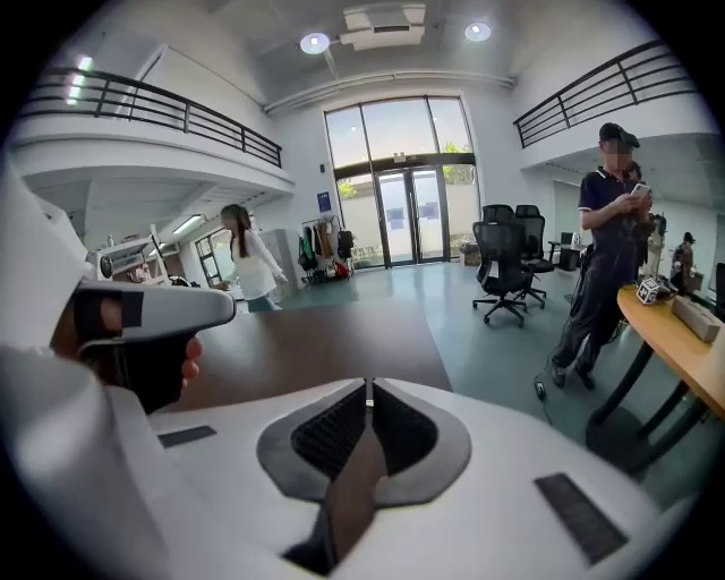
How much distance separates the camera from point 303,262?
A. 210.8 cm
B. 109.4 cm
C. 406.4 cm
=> C
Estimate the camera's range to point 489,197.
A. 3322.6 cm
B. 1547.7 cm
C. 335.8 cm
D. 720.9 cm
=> C
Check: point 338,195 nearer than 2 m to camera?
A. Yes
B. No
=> B
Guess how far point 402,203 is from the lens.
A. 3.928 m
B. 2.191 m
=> A
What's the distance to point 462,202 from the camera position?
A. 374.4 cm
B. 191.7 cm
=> A
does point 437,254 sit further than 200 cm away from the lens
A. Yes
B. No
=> A
